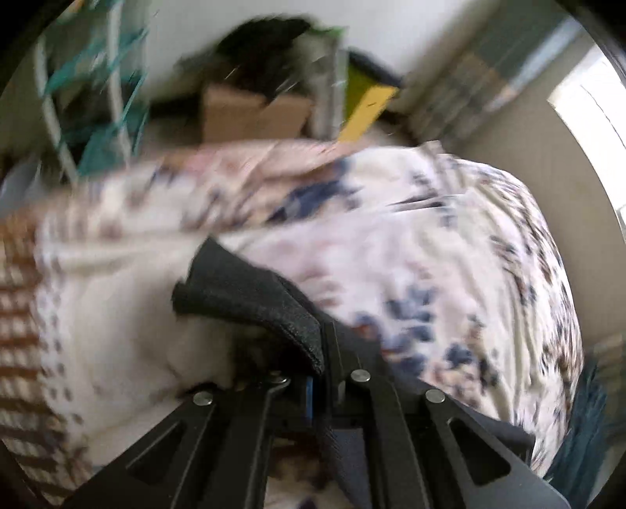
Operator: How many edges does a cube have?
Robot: A cube has twelve edges.
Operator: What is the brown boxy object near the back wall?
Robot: It looks like a cardboard box.
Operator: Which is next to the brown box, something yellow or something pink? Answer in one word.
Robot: Yellow
Operator: Which is closer to where the photo was taken from, the point at 425,193 or the point at 172,374? Reply in plain English.
Robot: It looks like the point at 172,374 is nearer.
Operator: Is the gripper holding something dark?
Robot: Yes, the gripper is holding a piece of dark cloth.
Operator: Which of the two, the point at 354,291 or the point at 114,259, is further from the camera? Reply in plain English.
Robot: The point at 354,291, I'd say.
Operator: What distance is the point at 277,149 from the camera at in m? Reply in plain English.
Robot: Looks like 0.260m.
Operator: What's the depth of the bedcover at 430,243 in this frame in m? Reply in plain English.
Robot: Close to 0.281m.
